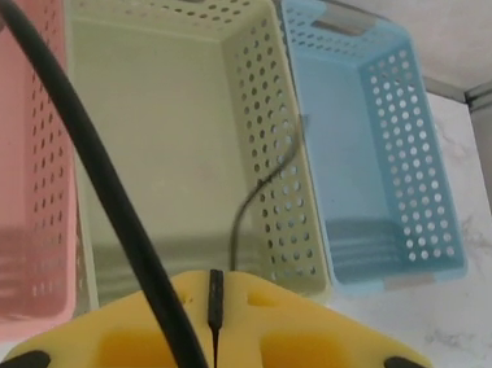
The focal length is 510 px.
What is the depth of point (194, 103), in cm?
50.3
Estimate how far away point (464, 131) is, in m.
0.78
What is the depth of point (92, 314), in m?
0.08
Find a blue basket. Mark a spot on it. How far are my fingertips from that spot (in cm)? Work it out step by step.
Where the fingertips would meet: pixel (217, 302), depth ≈ 9.5 cm
Blue basket: pixel (383, 193), depth ≈ 61.9 cm
Forward = object depth - fingertip depth = 61.9 - 9.5 = 52.4 cm
Right of the fingertips ≈ 20.9 cm
Down from the fingertips ≈ 3.1 cm
Distance = √(forward² + right² + down²) = √(52.4² + 20.9² + 3.1²) = 56.5 cm
